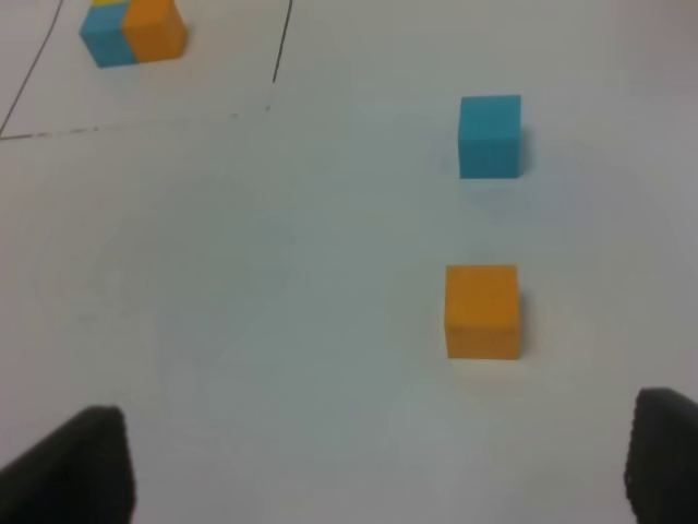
How far ahead, along the approach direction, is the blue cube at [490, 133] from the gripper fingers? A rough figure will do. Reply in plain English.
34 cm along the approach axis.

How far am I from the orange cube at [480, 311], measured at the fingertips? A rough figure will do. Reply in plain English.
About 25 cm straight-line.

I'm aiming for the blue cube at [490, 133]: left or right from here? Reply in plain English.
Hmm, right.

